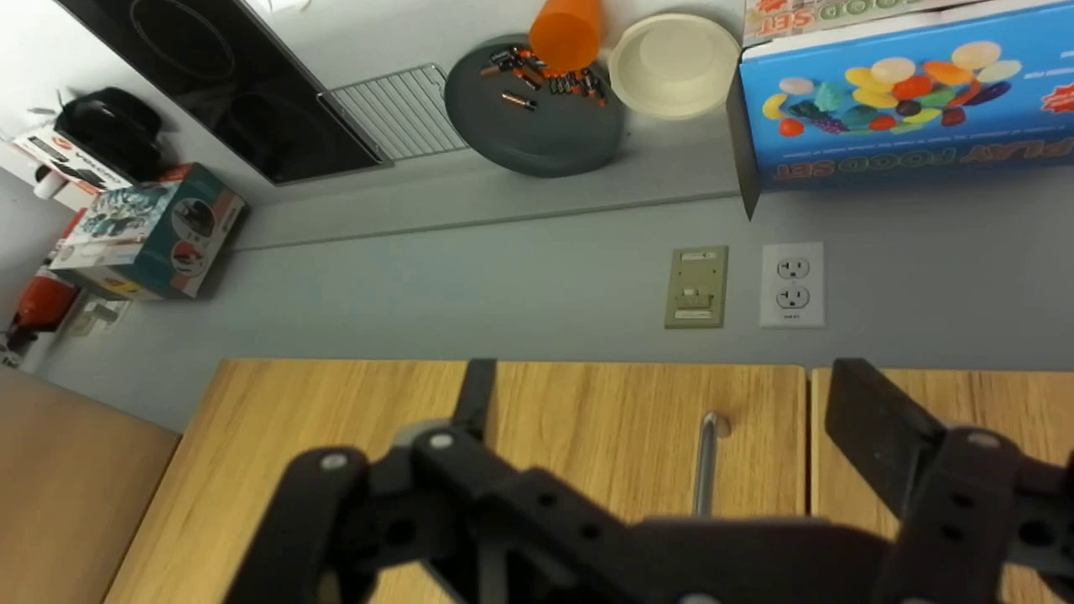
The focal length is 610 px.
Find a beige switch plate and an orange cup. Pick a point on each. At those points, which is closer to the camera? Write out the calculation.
Beige switch plate: pixel (699, 262), depth ≈ 77.6 cm
Orange cup: pixel (565, 32), depth ≈ 66.9 cm
Compare the depths: 66.9 < 77.6
Answer: orange cup
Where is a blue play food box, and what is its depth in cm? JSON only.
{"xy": [934, 97], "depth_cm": 53.4}
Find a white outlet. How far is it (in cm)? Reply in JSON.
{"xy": [792, 261], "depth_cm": 72.3}
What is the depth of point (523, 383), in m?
0.378
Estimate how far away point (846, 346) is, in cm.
65.2
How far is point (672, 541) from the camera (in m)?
0.088
